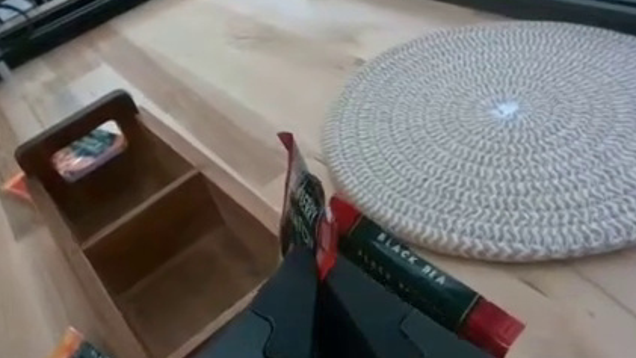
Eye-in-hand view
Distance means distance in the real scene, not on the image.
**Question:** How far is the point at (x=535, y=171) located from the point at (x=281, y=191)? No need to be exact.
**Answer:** About 13 cm.

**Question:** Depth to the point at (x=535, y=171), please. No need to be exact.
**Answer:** About 24 cm.

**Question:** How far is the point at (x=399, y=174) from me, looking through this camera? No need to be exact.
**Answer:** About 26 cm.

